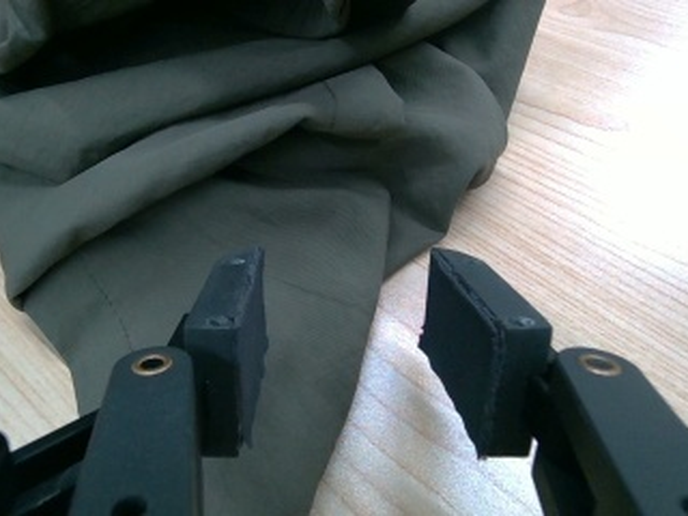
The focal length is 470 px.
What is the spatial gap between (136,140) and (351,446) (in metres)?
0.109

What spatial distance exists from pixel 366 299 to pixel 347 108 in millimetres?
53

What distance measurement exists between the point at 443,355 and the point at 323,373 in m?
0.045

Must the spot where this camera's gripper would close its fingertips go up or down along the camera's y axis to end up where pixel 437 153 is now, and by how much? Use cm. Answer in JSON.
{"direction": "up", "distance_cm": 3.7}

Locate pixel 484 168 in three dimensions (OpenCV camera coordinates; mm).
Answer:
(42, -27, 145)

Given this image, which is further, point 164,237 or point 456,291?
point 164,237

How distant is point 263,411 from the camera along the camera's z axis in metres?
0.118

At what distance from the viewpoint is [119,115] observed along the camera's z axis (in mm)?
137

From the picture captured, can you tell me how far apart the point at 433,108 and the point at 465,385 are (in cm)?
9.3

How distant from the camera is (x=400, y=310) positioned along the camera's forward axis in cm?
13.9

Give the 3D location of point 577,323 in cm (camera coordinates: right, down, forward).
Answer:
(6.5, 1.8, 13.7)

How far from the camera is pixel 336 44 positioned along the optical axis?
142 millimetres

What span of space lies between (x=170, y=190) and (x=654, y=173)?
156mm

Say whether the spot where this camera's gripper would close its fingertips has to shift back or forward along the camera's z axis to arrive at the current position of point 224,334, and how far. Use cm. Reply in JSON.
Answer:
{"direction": "back", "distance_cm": 4.6}

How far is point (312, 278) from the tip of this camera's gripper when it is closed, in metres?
0.021

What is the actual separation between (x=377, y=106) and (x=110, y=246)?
8.9cm

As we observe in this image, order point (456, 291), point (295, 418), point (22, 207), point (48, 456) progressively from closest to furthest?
point (48, 456)
point (456, 291)
point (295, 418)
point (22, 207)

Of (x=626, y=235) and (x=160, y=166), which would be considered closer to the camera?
(x=160, y=166)

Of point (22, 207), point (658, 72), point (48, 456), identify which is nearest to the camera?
point (48, 456)

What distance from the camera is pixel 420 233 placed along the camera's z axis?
148mm

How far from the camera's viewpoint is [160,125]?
0.140m

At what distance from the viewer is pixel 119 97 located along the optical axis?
138 mm

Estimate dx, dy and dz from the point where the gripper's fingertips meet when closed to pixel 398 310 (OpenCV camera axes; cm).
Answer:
(1.6, 0.9, 2.7)

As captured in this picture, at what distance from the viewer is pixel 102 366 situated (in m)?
0.124

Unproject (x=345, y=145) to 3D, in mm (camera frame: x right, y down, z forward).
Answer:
(0, -33, 138)

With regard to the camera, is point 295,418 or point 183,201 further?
point 183,201

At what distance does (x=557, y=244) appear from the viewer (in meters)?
0.150
